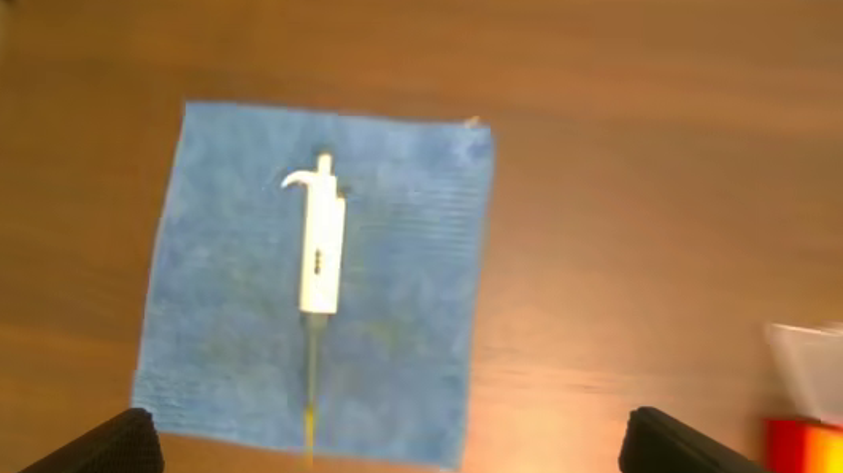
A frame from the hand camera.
Q1. In the photo, does the cloth at column 221, row 375 appear to the left of the hand? (yes/no)
A1. Yes

Q2. What is the remaining forward travel for the fingers to reach the cloth at column 221, row 375 (m)?
A2. About 0.272 meters

